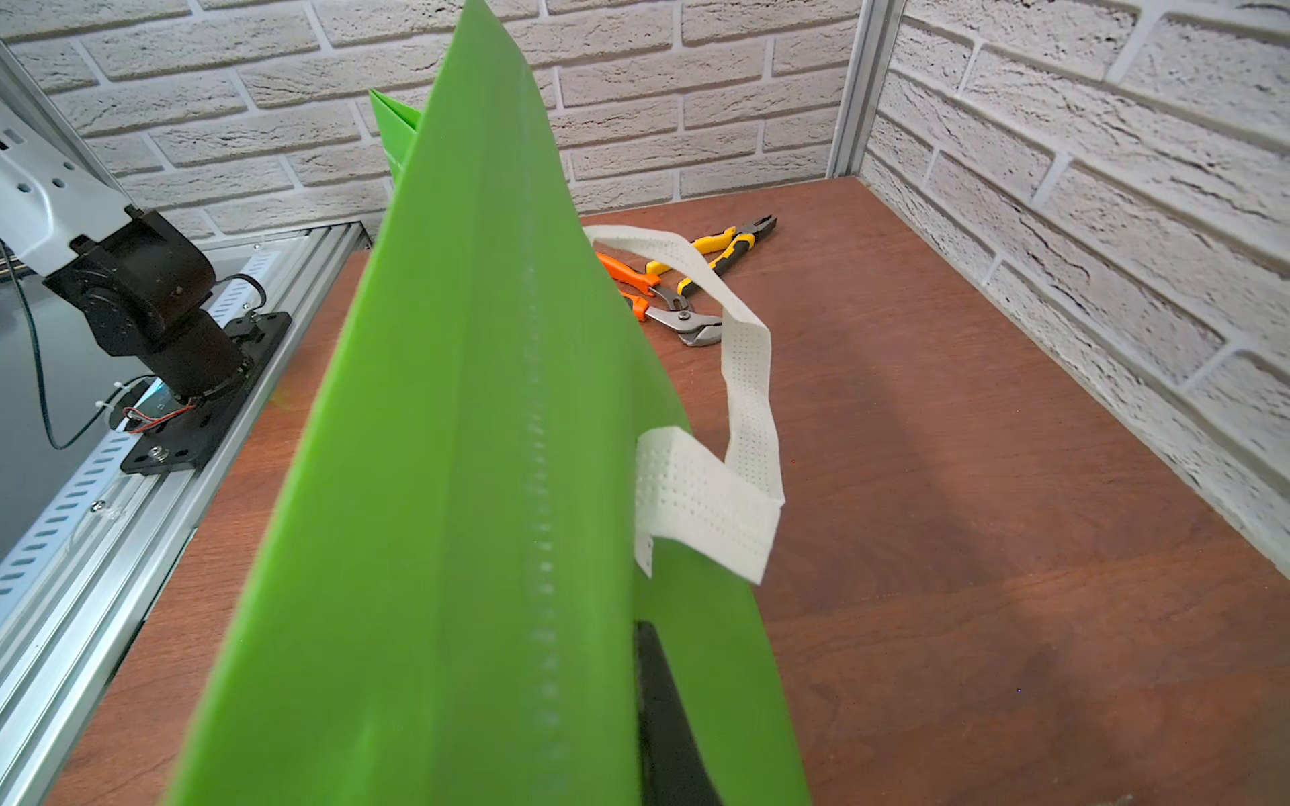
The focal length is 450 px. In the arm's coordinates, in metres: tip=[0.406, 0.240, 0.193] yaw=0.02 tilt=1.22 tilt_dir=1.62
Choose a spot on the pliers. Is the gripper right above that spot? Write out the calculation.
Pliers: pixel (674, 306)
Spot straight below the gripper: (651, 769)
Gap right in the picture ≈ 0.035 m
Gap up in the picture ≈ 0.345 m
Picture right, in the arm's axes = (cos(yaw), sin(yaw)) = (cos(0.02), sin(0.02)) = (1.000, 0.020)
Picture up, in the arm's axes = (-sin(yaw), cos(yaw)) = (-0.020, 1.000)
Move = gap right · picture right + gap up · picture up = 0.035 · (1.000, 0.020) + 0.345 · (-0.020, 1.000) = (0.028, 0.346) m
Target = tip + move = (0.406, 0.240) + (0.028, 0.346) = (0.434, 0.586) m
Length of the move = √(0.028² + 0.346²) = 0.347 m
Lined up (within 0.02 m)? 0.347 ≥ 0.02, so no
